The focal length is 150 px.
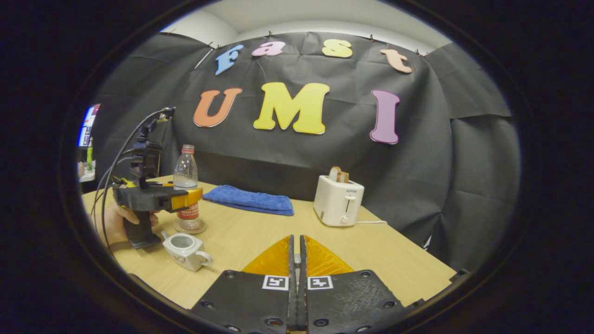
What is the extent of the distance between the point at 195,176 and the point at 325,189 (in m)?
0.411

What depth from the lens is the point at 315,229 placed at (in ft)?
1.498

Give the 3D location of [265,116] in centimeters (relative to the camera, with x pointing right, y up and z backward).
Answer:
(-14.4, 37.1, -70.7)

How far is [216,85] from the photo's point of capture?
2.343ft

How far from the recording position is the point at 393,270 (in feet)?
0.745

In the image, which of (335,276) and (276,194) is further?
(276,194)

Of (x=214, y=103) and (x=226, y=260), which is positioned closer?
(x=226, y=260)

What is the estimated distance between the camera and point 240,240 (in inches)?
13.32

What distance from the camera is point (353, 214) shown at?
467 mm

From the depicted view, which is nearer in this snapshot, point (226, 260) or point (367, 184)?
point (226, 260)

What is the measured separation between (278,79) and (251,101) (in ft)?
0.674

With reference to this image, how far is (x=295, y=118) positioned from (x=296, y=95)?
14.4cm

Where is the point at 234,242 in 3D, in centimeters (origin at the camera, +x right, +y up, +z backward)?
(-14.4, -16.8, -32.3)

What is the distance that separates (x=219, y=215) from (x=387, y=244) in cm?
54.5

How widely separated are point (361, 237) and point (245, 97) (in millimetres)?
911

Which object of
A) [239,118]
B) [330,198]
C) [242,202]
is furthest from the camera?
[239,118]

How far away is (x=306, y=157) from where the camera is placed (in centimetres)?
69.5

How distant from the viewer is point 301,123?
2.211ft

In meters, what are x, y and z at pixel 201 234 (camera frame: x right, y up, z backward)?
(-0.240, -0.156, -0.321)

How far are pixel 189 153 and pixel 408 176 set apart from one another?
2.714ft

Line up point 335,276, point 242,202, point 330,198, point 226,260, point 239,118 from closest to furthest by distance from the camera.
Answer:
1. point 335,276
2. point 226,260
3. point 330,198
4. point 242,202
5. point 239,118

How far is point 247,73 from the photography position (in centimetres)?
68.3

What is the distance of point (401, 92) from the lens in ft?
1.632
